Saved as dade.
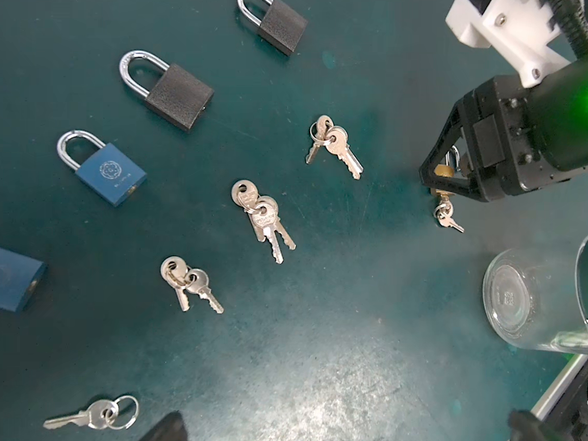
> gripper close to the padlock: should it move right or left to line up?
Left.
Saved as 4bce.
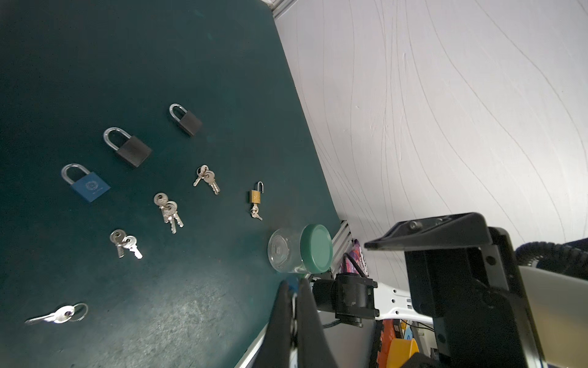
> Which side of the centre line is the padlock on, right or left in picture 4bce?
Left.
